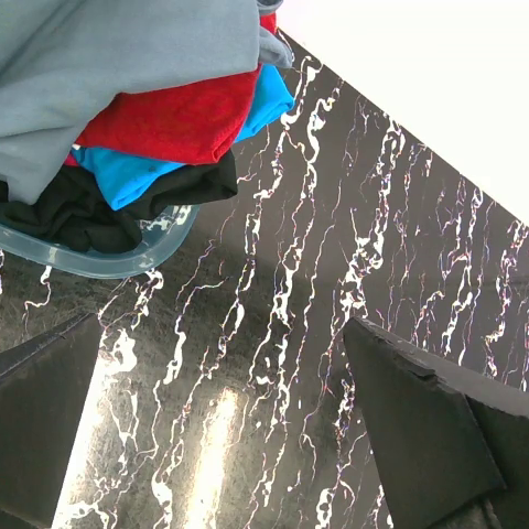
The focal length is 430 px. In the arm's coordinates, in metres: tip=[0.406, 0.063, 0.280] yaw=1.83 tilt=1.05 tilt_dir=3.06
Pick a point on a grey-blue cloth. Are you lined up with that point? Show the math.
Grey-blue cloth: pixel (31, 68)
Spot straight below the gripper: (71, 312)
Gap right in the picture ≈ -0.053 m
Gap up in the picture ≈ 0.157 m
Picture right, in the arm's axes = (cos(yaw), sin(yaw)) = (cos(1.83), sin(1.83)) = (-0.256, 0.967)
Picture up, in the arm's axes = (-sin(yaw), cos(yaw)) = (-0.967, -0.256)
Move = gap right · picture right + gap up · picture up = -0.053 · (-0.256, 0.967) + 0.157 · (-0.967, -0.256) = (-0.138, -0.091) m
Target = tip + move = (0.406, 0.063) + (-0.138, -0.091) = (0.268, -0.028) m
Distance to move = √((-0.138)² + (-0.091)²) = 0.165 m
Lined up (within 0.02 m)? 0.165 ≥ 0.02, so no
